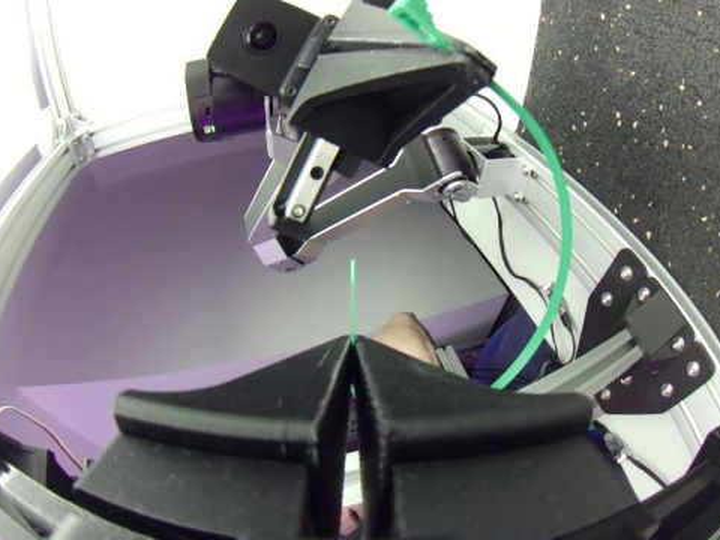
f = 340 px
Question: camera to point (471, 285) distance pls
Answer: 1.62 m

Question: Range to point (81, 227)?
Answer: 1.95 m

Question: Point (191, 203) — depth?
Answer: 2.11 m

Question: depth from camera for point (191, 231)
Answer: 1.92 m

